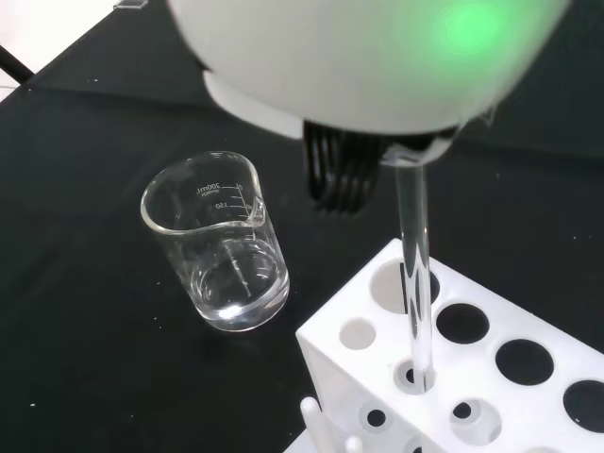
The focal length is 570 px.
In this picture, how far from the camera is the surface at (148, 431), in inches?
Estimated at 13.2 in.

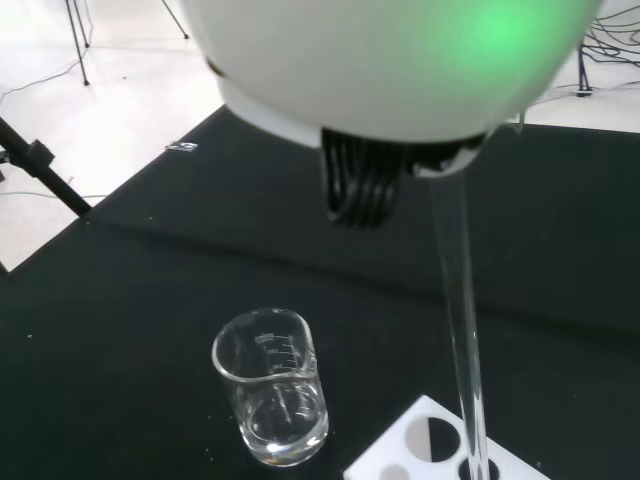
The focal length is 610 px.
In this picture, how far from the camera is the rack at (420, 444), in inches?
Estimated at 13.6 in.

